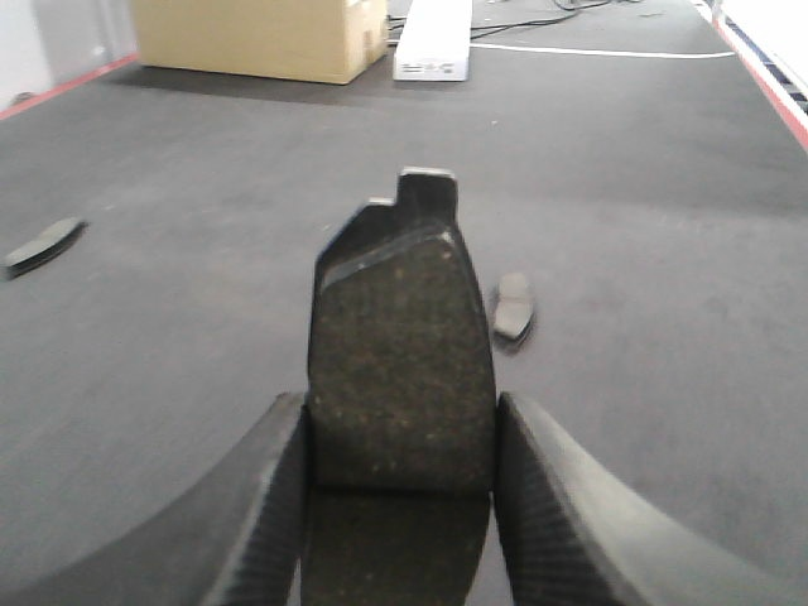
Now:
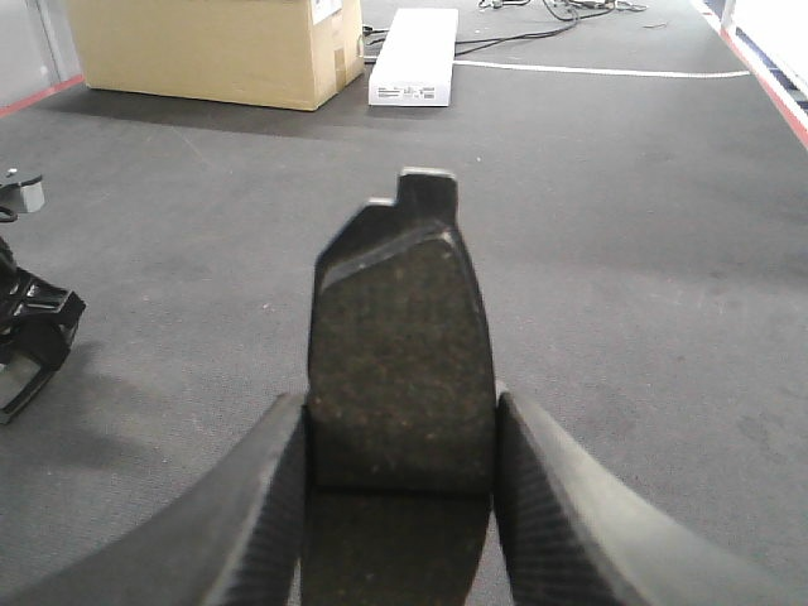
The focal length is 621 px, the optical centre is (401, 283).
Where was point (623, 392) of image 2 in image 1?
[615, 282]
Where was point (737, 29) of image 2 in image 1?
[726, 18]
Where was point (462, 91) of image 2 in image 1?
[478, 68]
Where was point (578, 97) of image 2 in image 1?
[581, 74]
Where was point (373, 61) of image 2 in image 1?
[395, 43]
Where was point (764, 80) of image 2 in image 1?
[746, 60]
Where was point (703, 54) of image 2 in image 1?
[693, 39]
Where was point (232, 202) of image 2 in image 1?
[285, 154]
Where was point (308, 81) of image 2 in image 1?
[341, 57]
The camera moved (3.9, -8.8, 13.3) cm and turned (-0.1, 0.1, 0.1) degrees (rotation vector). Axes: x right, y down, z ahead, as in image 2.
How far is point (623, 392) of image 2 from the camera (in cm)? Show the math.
In image 1: (615, 282)
Lens distortion: small
Corrected for the turn = (615, 282) rotated by (0.1, -0.1, -0.1) degrees = (614, 281)
Shift in y = 281 - 392 = -111 px
Pixels from centre = 281 - 283 = -2 px
Depth = (focal length · move down - pixels from centre · move ahead) / shift = (621 · (-8.8) - (-2) · 13.3) / (-111) = (-5464.8 - (-26.6)) / (-111) = -5438.2 / (-111) = 49.0 cm
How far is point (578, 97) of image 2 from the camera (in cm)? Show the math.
In image 1: (581, 74)
Lens distortion: small
Corrected for the turn = (581, 74) rotated by (0.1, -0.1, -0.1) degrees = (580, 73)
Shift in y = 73 - 97 = -24 px
Pixels from centre = 73 - 283 = -210 px
Depth = (focal length · move down - pixels from centre · move ahead) / shift = (621 · (-8.8) - (-210) · 13.3) / (-24) = (-5464.8 - (-2793)) / (-24) = -2671.8 / (-24) = 111.3 cm
